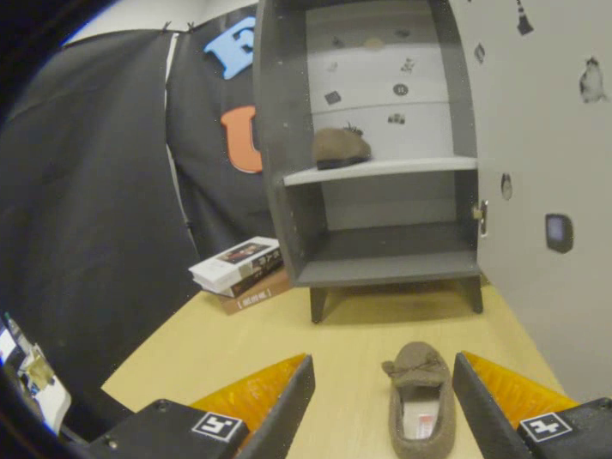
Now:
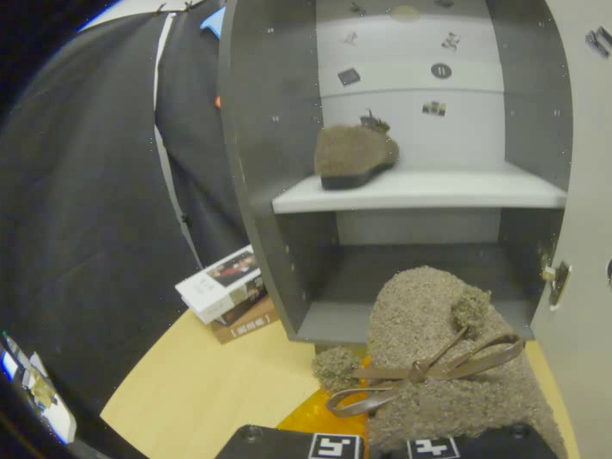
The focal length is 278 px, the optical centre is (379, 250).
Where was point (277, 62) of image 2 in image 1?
[284, 87]
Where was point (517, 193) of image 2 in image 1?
[450, 162]
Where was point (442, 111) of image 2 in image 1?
[402, 121]
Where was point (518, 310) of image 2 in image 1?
[468, 255]
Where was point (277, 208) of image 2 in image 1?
[287, 182]
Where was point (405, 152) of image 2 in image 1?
[375, 151]
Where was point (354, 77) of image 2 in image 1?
[337, 98]
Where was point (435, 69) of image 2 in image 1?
[396, 88]
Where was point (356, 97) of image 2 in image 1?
[338, 113]
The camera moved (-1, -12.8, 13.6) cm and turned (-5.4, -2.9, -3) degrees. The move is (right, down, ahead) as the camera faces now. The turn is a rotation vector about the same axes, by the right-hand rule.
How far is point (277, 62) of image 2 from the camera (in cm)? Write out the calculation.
In image 1: (284, 87)
Lens distortion: too large to triangulate
Depth ~ 26.7 cm
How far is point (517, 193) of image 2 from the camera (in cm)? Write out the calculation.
In image 1: (450, 162)
Lens distortion: too large to triangulate
Depth ~ 26.4 cm
